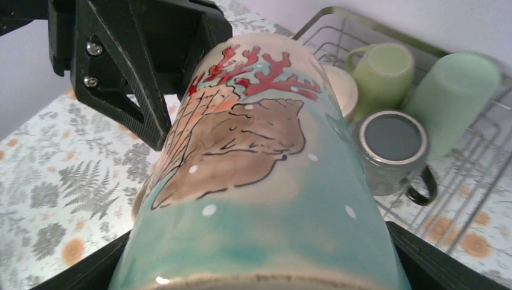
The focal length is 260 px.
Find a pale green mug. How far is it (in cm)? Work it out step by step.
Position in the image: (381, 71)
Edges: (355, 81), (412, 79)
Apparent size = √((412 - 355)² + (81 - 79)²) = 57 px
True size ≈ 6.9 cm
Distance = focal length × true size / apparent size = 260 × 6.9 / 57 = 31.5 cm
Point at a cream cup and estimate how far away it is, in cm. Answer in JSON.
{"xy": [343, 90], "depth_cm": 33.6}
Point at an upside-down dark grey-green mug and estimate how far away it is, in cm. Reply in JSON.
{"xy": [390, 145], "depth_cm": 29.3}
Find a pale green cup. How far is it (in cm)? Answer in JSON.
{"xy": [453, 96], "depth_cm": 27.0}
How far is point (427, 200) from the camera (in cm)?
31.1
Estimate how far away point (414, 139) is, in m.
0.291
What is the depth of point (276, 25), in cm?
56.6
